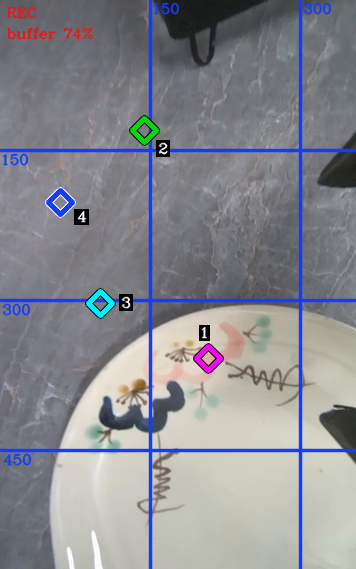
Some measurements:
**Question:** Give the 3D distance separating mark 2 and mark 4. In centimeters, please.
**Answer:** In the real scene, mark 2 and mark 4 are separated by 8.3 cm, point to point.

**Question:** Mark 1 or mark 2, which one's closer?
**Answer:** Of mark 2 and mark 1, the camera is closer to mark 1.

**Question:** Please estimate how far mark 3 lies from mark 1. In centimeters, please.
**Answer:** The direct distance between mark 3 and mark 1 works out to 8.1 cm.

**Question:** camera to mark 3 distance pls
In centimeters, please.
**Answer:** The range from the camera to mark 3 is 17.1 cm.

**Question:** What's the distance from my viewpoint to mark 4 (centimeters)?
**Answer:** The camera sees mark 4 at a depth of 19.7 cm.

